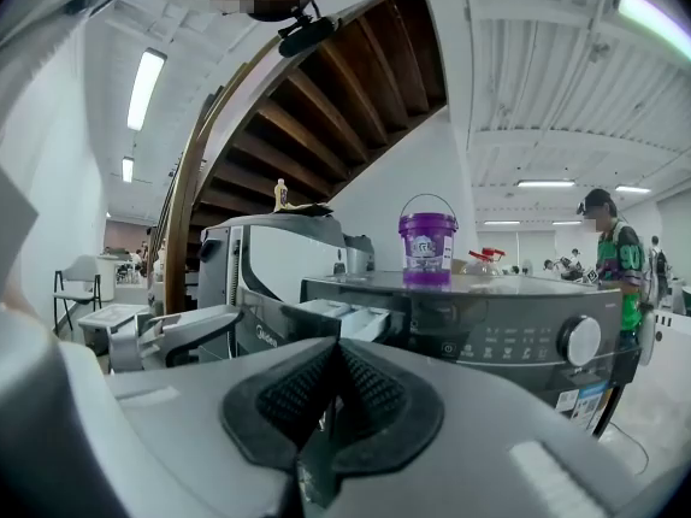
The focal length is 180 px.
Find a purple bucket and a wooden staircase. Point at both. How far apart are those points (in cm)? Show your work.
Purple bucket: at (425, 234), depth ≈ 43.9 cm
Wooden staircase: at (344, 100), depth ≈ 115.7 cm
Difference across the image ≈ 110.7 cm
Depth difference = 115.7 - 43.9 = 71.8 cm
Total distance = √(difference across the image² + depth difference²) = √(110.7² + 71.8²) = 131.9 cm
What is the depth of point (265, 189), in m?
1.519
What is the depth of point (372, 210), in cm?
179.5
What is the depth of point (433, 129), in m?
1.534
